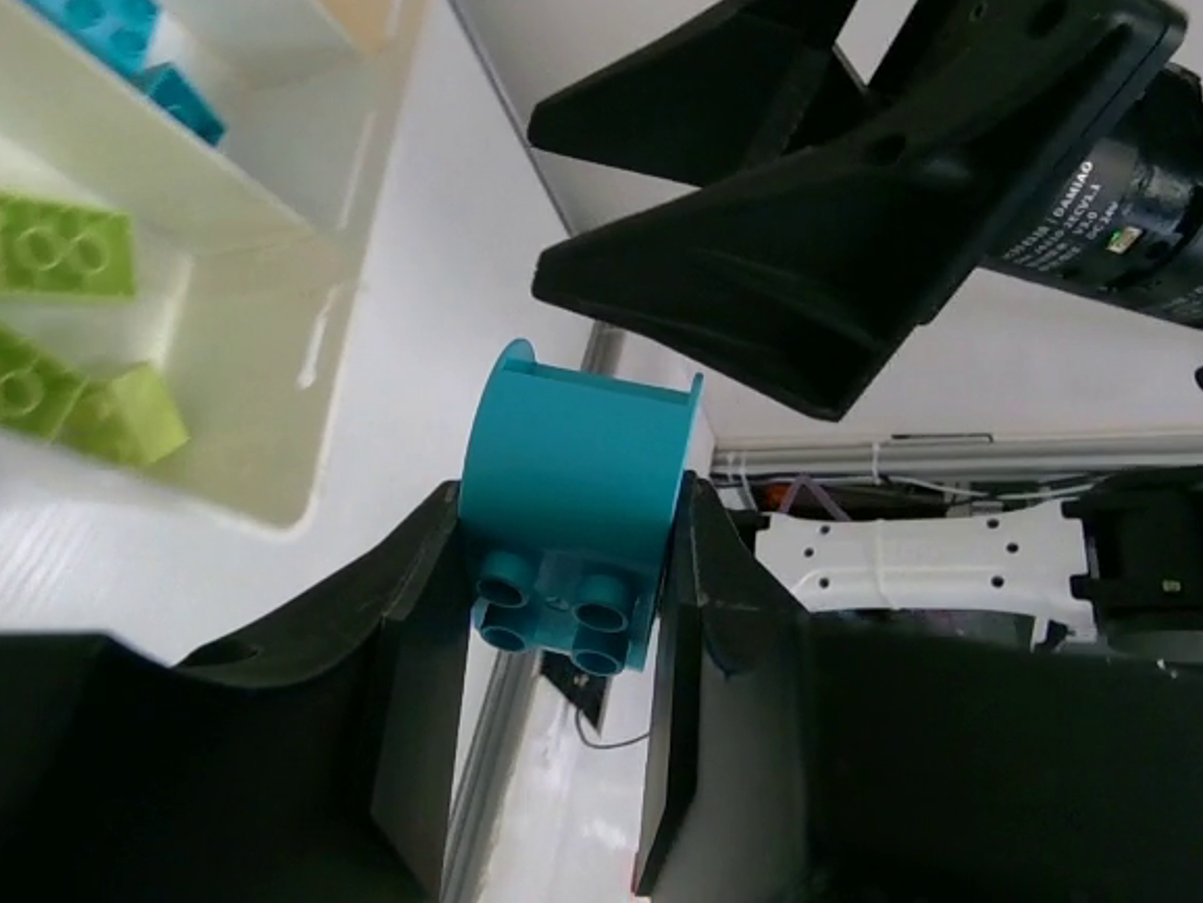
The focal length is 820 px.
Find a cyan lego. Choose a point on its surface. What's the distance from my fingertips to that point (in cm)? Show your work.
Where the fingertips would meet: at (539, 502), depth ≈ 14.9 cm
Cyan lego: at (577, 508), depth ≈ 12.0 cm
Ahead = object depth - fingertip depth = 12.0 - 14.9 = -2.9 cm
Right of the fingertips ≈ 0.7 cm
Down from the fingertips ≈ -0.2 cm
Distance = √(ahead² + right² + down²) = √((-2.9)² + 0.7² + (-0.2)²) = 3.0 cm
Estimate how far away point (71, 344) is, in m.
0.28
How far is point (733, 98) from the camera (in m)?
0.24
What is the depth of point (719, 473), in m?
0.94
